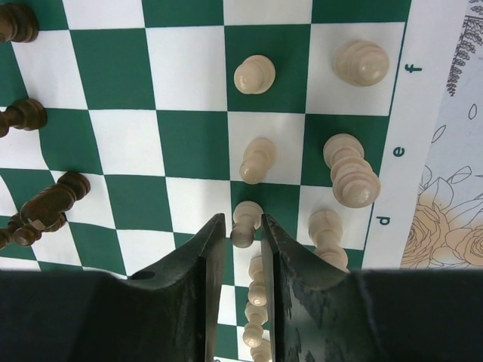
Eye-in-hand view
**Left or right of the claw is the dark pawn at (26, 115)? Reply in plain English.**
With the gripper as reference, the dark pawn at (26, 115) sits to the left.

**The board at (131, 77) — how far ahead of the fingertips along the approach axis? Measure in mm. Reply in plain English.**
Measured along the approach axis, the fingertips are short of the board at (131, 77) by 52 millimetres.

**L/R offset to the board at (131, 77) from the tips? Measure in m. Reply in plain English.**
The lateral offset of the board at (131, 77) from the gripper fingertips is 0.053 metres to the left.

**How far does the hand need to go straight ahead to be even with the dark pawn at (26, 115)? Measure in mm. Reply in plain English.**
Along where the gripper points, the separation between its tips and the dark pawn at (26, 115) is 44 millimetres.

